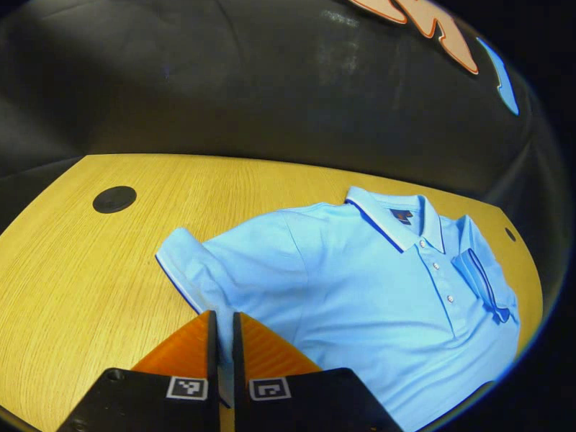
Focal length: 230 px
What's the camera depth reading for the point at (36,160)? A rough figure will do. around 207 millimeters
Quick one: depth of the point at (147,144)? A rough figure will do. around 281 millimeters
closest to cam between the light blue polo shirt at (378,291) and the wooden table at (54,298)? the wooden table
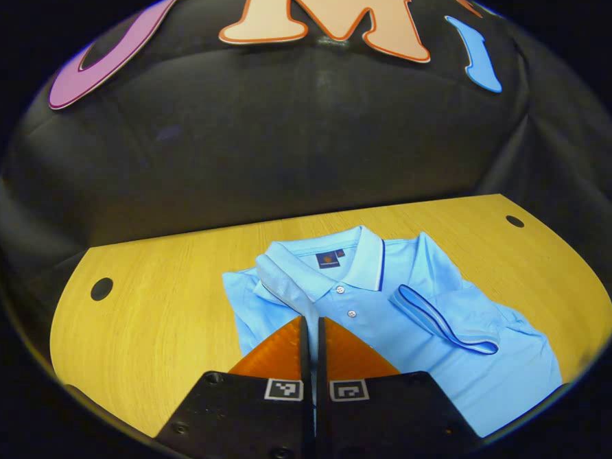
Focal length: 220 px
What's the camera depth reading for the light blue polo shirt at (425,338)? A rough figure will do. around 167 millimeters
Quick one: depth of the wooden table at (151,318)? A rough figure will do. around 195 millimeters
